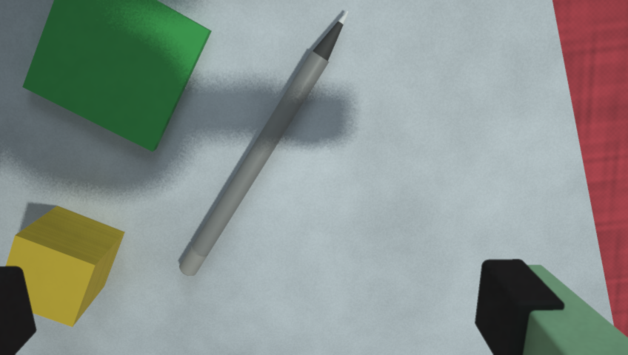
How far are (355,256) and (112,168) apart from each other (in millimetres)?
112

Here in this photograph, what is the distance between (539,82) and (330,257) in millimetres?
116

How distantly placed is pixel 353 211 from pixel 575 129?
100 millimetres

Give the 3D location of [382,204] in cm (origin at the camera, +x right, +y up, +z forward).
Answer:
(3.0, -1.2, 19.6)

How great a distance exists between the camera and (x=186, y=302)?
208 mm

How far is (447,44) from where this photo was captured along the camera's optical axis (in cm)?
17.6

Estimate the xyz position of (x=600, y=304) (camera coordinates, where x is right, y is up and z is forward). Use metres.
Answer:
(0.139, -0.062, 0.215)

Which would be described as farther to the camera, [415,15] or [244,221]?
[244,221]

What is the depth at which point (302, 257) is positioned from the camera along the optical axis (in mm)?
203

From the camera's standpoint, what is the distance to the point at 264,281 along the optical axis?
0.206 metres

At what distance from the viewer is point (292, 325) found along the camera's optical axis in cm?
21.4

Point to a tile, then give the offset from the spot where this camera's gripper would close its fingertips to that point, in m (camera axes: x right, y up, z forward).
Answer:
[117, 63], offset (-0.064, 0.066, 0.087)

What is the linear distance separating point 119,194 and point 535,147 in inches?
7.08

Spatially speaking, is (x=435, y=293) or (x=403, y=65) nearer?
(x=403, y=65)

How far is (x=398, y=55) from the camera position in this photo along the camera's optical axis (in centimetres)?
17.7

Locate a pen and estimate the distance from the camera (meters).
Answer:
(261, 150), 0.179 meters

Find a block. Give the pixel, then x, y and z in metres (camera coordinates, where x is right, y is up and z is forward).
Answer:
(64, 262), at (-0.094, -0.032, 0.167)

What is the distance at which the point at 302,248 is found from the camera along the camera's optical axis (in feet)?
0.661

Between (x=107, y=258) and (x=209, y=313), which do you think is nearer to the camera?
(x=107, y=258)

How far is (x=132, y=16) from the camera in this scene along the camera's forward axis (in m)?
0.165
